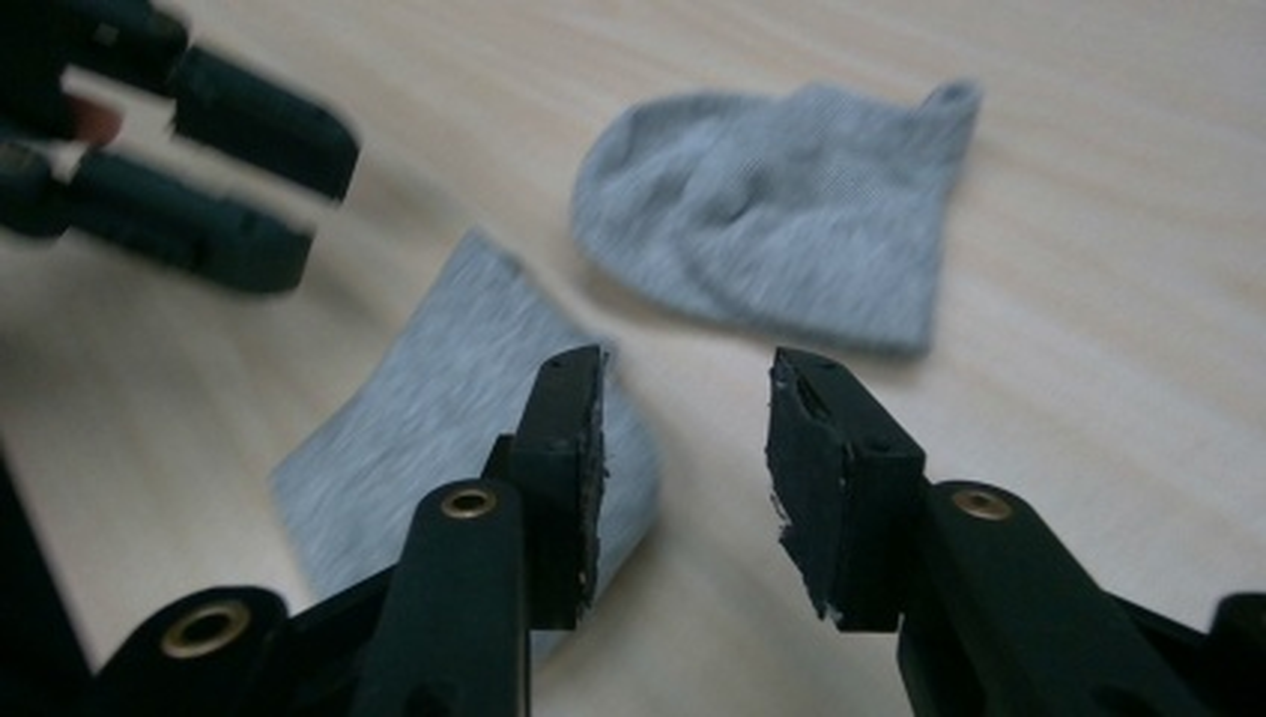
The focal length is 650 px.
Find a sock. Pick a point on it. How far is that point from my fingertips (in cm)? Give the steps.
Where the fingertips would meet: at (682, 408), depth ≈ 11.2 cm
Sock: at (774, 237), depth ≈ 16.5 cm
Ahead = object depth - fingertip depth = 16.5 - 11.2 = 5.3 cm
Right of the fingertips ≈ 2.8 cm
Down from the fingertips ≈ -3.9 cm
Total distance = √(ahead² + right² + down²) = √(5.3² + 2.8² + (-3.9)²) = 7.2 cm
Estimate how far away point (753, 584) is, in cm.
13.6
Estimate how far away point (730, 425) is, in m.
0.153
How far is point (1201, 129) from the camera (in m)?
0.170
